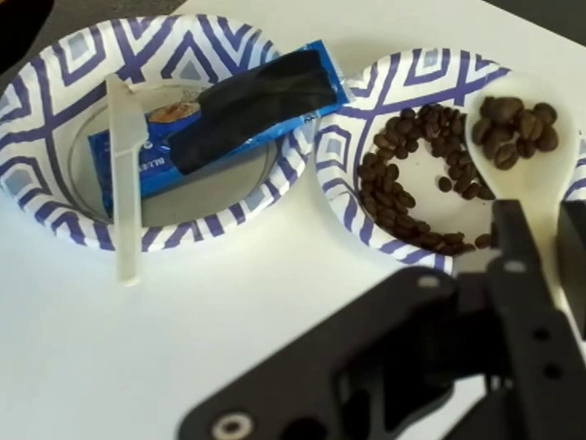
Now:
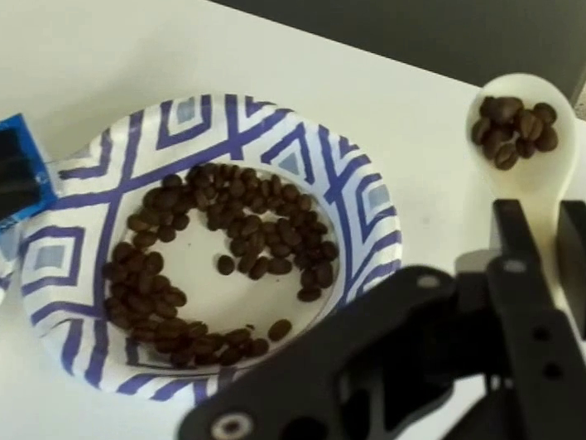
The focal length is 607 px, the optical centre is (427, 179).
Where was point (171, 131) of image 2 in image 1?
[417, 73]
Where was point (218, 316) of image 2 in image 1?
[437, 221]
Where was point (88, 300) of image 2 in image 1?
[352, 186]
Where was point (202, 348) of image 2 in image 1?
[429, 240]
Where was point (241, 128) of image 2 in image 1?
[468, 79]
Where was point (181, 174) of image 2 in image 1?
[415, 109]
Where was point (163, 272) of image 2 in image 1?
[398, 180]
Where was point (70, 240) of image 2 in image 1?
[344, 139]
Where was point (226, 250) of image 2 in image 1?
[445, 173]
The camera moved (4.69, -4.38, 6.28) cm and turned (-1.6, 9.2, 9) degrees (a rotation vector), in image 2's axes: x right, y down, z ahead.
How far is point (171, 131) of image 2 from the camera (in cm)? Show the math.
Match in image 1: (417, 73)
Lens distortion: small
Corrected for the turn = (417, 73) rotated by (1.6, -9.2, -9) degrees = (300, 64)
Disparity in x = 300 - 171 = 129 px
Pixels from centre = 300 - 427 = -127 px
Depth = (focal length × move right - pixels from centre × move ahead) / disparity = (607 × 4.69 - (-127) × 6.28) / 129 = (2846.83 - (-797.56)) / 129 = 3644.39 / 129 = 28.3 cm
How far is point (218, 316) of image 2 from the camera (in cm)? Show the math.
Match in image 1: (437, 221)
Lens distortion: small
Corrected for the turn = (437, 221) rotated by (1.6, -9.2, -9) degrees = (345, 210)
Disparity in x = 345 - 218 = 127 px
Pixels from centre = 345 - 427 = -82 px
Depth = (focal length × move right - pixels from centre × move ahead) / disparity = (607 × 4.69 - (-82) × 6.28) / 127 = (2846.83 - (-514.96)) / 127 = 3361.79 / 127 = 26.5 cm
